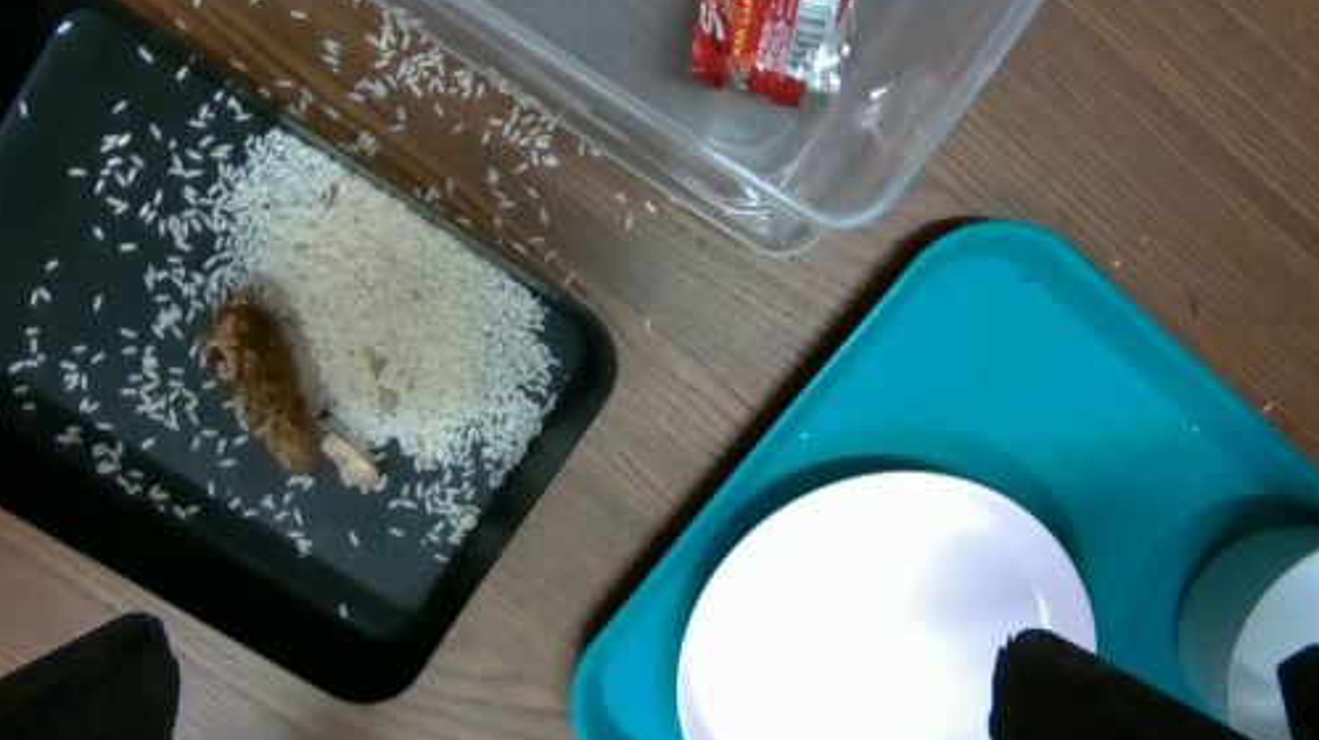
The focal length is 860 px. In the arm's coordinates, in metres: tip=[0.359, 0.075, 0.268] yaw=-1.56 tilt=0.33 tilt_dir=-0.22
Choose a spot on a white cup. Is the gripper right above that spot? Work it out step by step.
White cup: at (1307, 585)
Where the gripper would land: (540, 354)
Error right in the image ≈ 0.353 m
Error up in the image ≈ -0.105 m
Image right, in the arm's axes = (cos(yaw), sin(yaw)) = (cos(-1.56), sin(-1.56)) = (0.011, -1.000)
Image up, in the arm's axes = (-sin(yaw), cos(yaw)) = (1.000, 0.011)
Move = error right * image right + error up * image up = 0.353 * (0.011, -1.000) + (-0.105) * (1.000, 0.011) = (-0.101, -0.354) m
New position = tip + move = (0.359, 0.075) + (-0.101, -0.354) = (0.258, -0.279) m
Distance to move = sqrt((-0.101)^2 + (-0.354)^2) = 0.368 m
Lined up (within 0.02 m)? 0.368 >= 0.02, so no
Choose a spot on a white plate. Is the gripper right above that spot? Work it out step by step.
White plate: at (865, 603)
Where the gripper would land: (540, 354)
Error right in the image ≈ 0.147 m
Error up in the image ≈ -0.113 m
Image right, in the arm's axes = (cos(yaw), sin(yaw)) = (cos(-1.56), sin(-1.56)) = (0.011, -1.000)
Image up, in the arm's axes = (-sin(yaw), cos(yaw)) = (1.000, 0.011)
Move = error right * image right + error up * image up = 0.147 * (0.011, -1.000) + (-0.113) * (1.000, 0.011) = (-0.111, -0.148) m
New position = tip + move = (0.359, 0.075) + (-0.111, -0.148) = (0.248, -0.073) m
Distance to move = sqrt((-0.111)^2 + (-0.148)^2) = 0.185 m
Lined up (within 0.02 m)? 0.185 >= 0.02, so no
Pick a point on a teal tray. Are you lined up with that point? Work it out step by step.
Teal tray: at (1005, 381)
Where the gripper would land: (540, 354)
Error right in the image ≈ 0.205 m
Error up in the image ≈ -0.011 m
Image right, in the arm's axes = (cos(yaw), sin(yaw)) = (cos(-1.56), sin(-1.56)) = (0.011, -1.000)
Image up, in the arm's axes = (-sin(yaw), cos(yaw)) = (1.000, 0.011)
Move = error right * image right + error up * image up = 0.205 * (0.011, -1.000) + (-0.011) * (1.000, 0.011) = (-0.009, -0.205) m
New position = tip + move = (0.359, 0.075) + (-0.009, -0.205) = (0.350, -0.130) m
Distance to move = sqrt((-0.009)^2 + (-0.205)^2) = 0.205 m
Lined up (within 0.02 m)? 0.205 >= 0.02, so no
